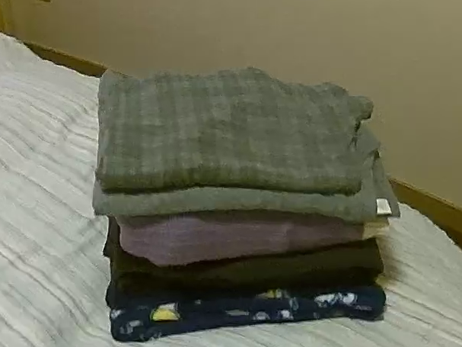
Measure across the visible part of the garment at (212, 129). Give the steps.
Physical size ~ 28.4 cm
Opposite edges: (100, 129), (358, 131)
Apparent size = sqrt((358 - 100)**2 + (131 - 129)**2) = 258 px
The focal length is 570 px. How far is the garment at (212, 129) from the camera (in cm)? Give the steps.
Distance from the camera = focal length * physical size / apparent size = 570 * 28.4 / 258 = 62.7 cm
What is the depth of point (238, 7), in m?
1.65
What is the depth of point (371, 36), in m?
1.46
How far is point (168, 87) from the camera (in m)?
0.64
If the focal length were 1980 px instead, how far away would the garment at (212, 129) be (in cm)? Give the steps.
Distance from the camera = focal length * physical size / apparent size = 1980 * 28.4 / 258 = 218.0 cm
